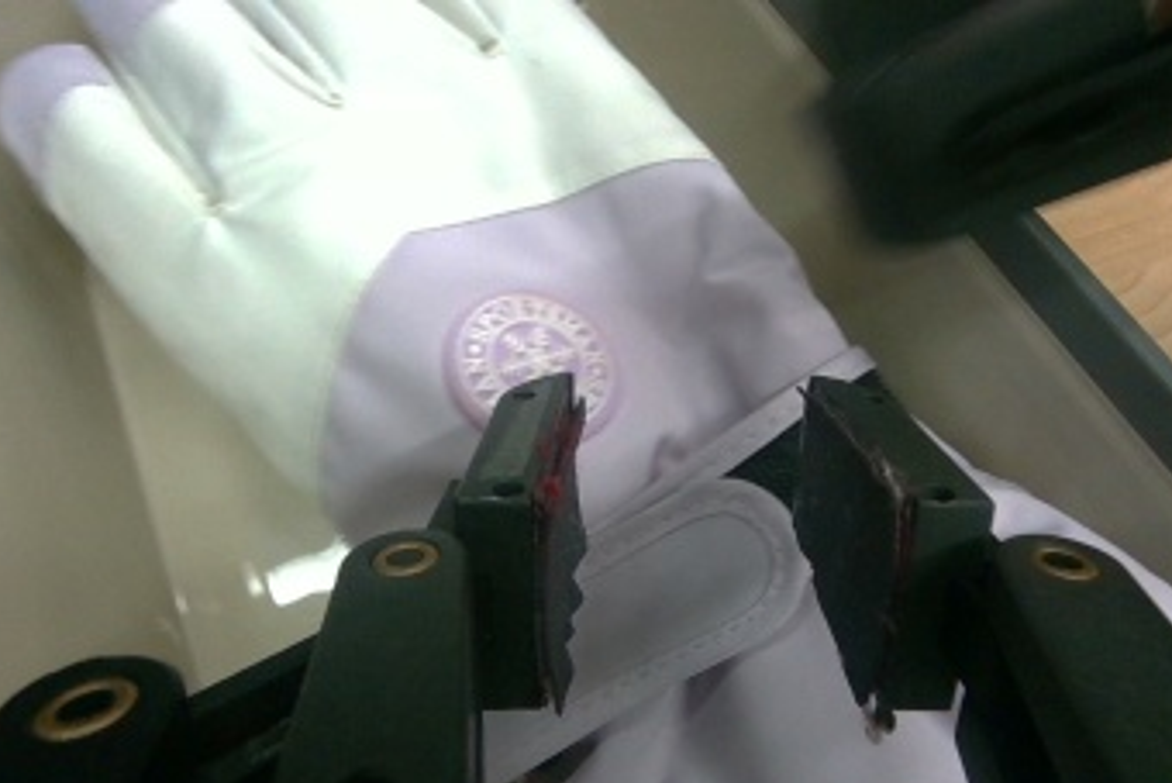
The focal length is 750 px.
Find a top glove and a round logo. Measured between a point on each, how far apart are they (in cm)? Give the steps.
Top glove: pixel (408, 260), depth ~ 11.6 cm
Round logo: pixel (536, 360), depth ~ 11.6 cm
Offset in the image plane ~ 2.5 cm
Depth offset = 11.6 - 11.6 = 0.0 cm
Straight-line distance = sqrt(offset in the image plane**2 + depth offset**2) = sqrt(2.5**2 + 0.0**2) = 2.5 cm
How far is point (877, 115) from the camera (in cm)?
9.2
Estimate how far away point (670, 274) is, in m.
0.125
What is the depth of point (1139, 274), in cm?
25.6
